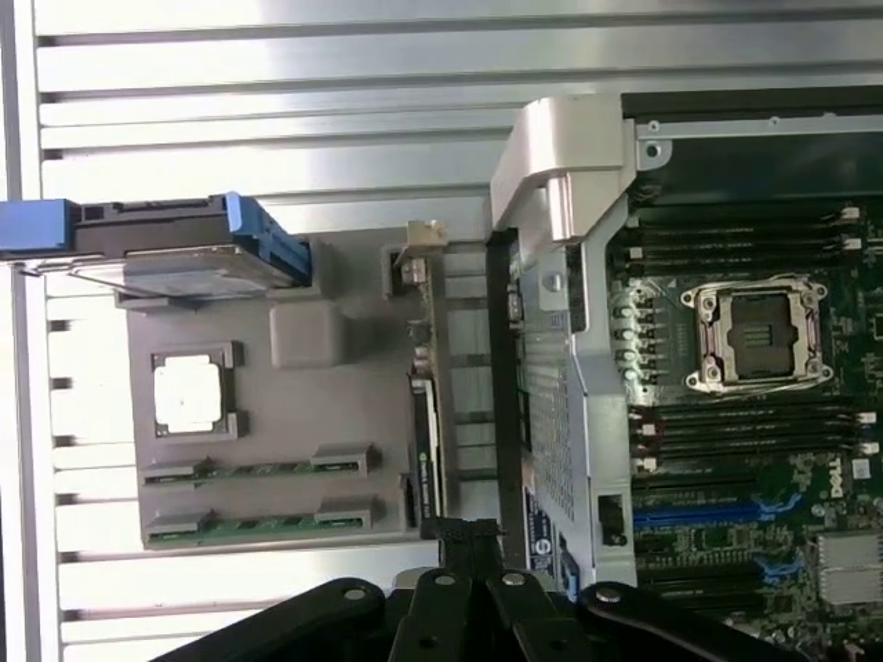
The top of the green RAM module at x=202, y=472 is 32 millimeters above the table.
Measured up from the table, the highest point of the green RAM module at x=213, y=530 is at 25 millimeters.
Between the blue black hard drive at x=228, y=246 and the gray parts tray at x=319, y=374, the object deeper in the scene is the gray parts tray.
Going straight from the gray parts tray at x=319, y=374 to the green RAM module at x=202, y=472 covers 98 millimeters.
